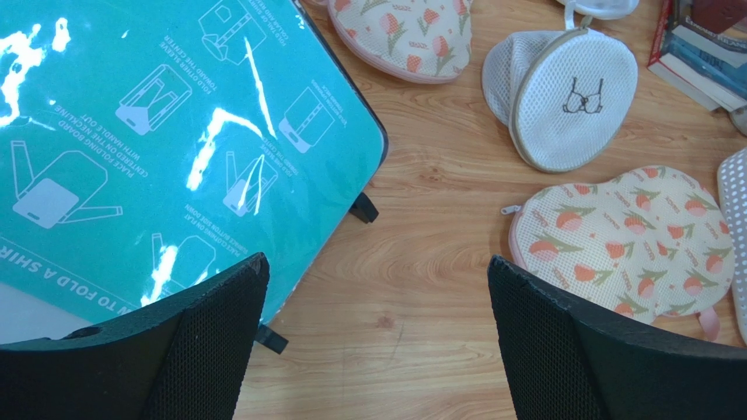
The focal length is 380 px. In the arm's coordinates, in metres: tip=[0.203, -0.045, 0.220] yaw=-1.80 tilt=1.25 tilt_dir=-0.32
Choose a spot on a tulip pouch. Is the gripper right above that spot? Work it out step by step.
Tulip pouch: pixel (623, 240)
Spot straight below the gripper: (316, 314)
Error right in the picture ≈ 0.311 m
Error up in the picture ≈ 0.082 m
Picture right, in the arm's axes = (cos(yaw), sin(yaw)) = (cos(-1.80), sin(-1.80)) = (-0.227, -0.974)
Picture up, in the arm's axes = (-sin(yaw), cos(yaw)) = (0.974, -0.227)
Move = error right × picture right + error up × picture up = 0.311 × (-0.227, -0.974) + 0.082 × (0.974, -0.227) = (0.009, -0.322) m
Target = tip + move = (0.203, -0.045) + (0.009, -0.322) = (0.212, -0.367) m
Distance to move = √(0.009² + (-0.322)²) = 0.322 m
Lined up (within 0.02 m)? 0.322 ≥ 0.02, so no
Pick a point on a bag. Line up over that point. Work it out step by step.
Bag: pixel (558, 92)
Spot straight below the gripper: (316, 314)
Error right in the picture ≈ 0.239 m
Error up in the picture ≈ 0.238 m
Picture right, in the arm's axes = (cos(yaw), sin(yaw)) = (cos(-1.80), sin(-1.80)) = (-0.227, -0.974)
Picture up, in the arm's axes = (-sin(yaw), cos(yaw)) = (0.974, -0.227)
Move = error right × picture right + error up × picture up = 0.239 × (-0.227, -0.974) + 0.238 × (0.974, -0.227) = (0.178, -0.287) m
Target = tip + move = (0.203, -0.045) + (0.178, -0.287) = (0.381, -0.332) m
Distance to move = √(0.178² + (-0.287)²) = 0.338 m
Lined up to begin with (within 0.02 m)? 0.338 ≥ 0.02, so no
